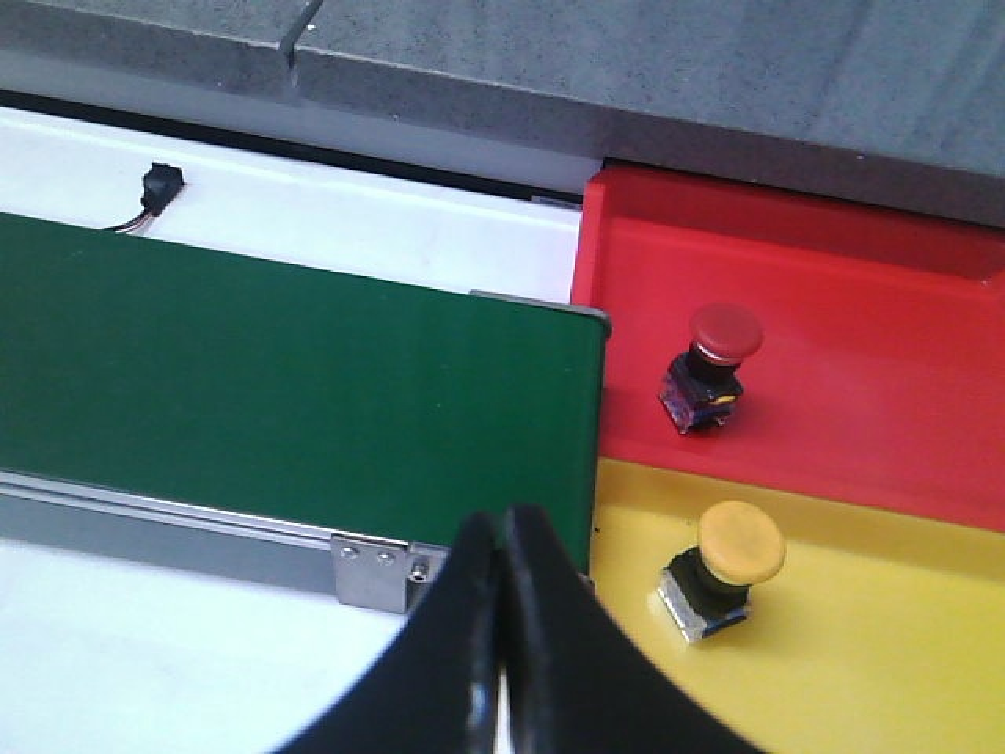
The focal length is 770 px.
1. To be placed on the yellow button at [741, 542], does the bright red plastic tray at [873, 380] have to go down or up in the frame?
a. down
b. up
a
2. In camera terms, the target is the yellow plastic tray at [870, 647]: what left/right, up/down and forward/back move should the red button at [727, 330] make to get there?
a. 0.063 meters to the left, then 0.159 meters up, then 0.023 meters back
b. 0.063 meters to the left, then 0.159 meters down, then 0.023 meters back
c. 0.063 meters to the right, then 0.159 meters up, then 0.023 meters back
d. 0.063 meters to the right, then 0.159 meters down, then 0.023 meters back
d
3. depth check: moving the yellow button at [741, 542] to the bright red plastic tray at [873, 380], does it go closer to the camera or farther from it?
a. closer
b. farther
b
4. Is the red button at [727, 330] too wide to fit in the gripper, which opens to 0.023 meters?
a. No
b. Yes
b
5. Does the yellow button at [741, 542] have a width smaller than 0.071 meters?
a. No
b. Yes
b
